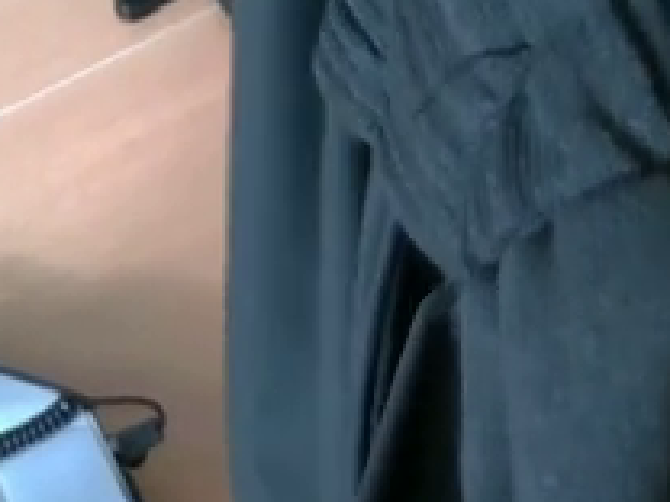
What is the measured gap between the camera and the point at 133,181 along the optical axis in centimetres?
136.9

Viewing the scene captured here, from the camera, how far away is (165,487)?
4.004ft

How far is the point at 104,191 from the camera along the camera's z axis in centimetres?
136.3

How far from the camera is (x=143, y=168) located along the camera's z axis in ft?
4.519

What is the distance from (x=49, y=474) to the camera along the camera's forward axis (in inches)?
38.32

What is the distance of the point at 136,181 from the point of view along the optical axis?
1369 millimetres

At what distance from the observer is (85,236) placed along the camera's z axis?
4.390ft
